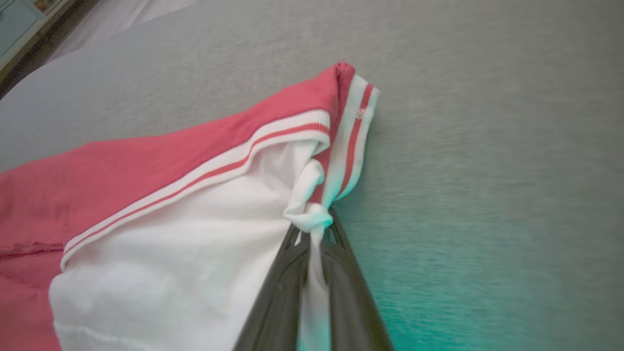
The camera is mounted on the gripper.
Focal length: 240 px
For the spot at 98,119 versus the spot at 566,105, closer to the camera is the spot at 566,105.
The actual distance between the spot at 519,130 and the spot at 160,103 is close to 23.2 cm.
From where the picture was taken, the spot at 519,130 is about 10.9 cm away.
The camera is separated from the spot at 205,67 by 19.0 cm.
